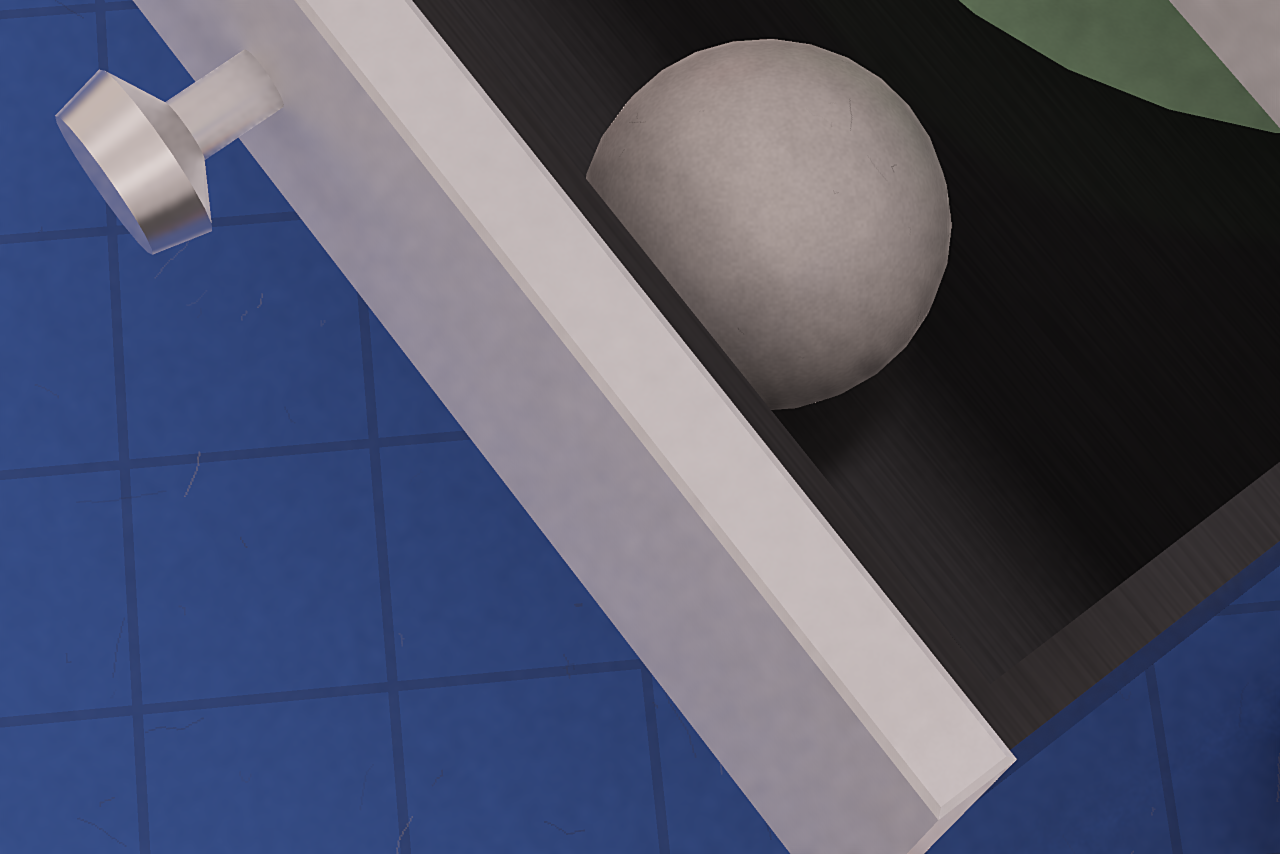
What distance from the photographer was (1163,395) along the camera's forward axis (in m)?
0.465

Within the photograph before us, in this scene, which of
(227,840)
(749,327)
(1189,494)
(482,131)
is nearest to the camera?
(482,131)

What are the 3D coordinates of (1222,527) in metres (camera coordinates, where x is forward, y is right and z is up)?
(0.369, 0.075, -0.013)

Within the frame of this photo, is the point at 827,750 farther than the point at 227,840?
No

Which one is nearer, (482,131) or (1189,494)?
(482,131)

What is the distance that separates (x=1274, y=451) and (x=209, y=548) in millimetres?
229

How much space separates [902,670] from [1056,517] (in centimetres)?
12.3

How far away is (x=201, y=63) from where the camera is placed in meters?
0.457

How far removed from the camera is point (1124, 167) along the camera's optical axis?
475 mm

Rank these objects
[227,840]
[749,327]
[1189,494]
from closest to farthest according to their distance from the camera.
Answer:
[749,327] < [1189,494] < [227,840]

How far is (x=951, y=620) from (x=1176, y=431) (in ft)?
0.161

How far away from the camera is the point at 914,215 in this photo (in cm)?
42.1

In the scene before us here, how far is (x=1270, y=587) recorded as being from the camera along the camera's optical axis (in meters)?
0.594

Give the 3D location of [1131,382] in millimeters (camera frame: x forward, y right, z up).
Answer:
(465, 80, 7)

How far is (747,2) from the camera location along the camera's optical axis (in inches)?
18.94

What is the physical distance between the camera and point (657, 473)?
352 millimetres

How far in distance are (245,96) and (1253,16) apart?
149 mm

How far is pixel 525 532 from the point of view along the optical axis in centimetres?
59.1

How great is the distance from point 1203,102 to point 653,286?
122 millimetres

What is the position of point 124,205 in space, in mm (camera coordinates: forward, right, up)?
(404, -73, 31)

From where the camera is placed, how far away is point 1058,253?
0.471 meters

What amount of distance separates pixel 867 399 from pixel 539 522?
0.187 feet

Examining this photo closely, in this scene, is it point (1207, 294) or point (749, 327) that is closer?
point (749, 327)
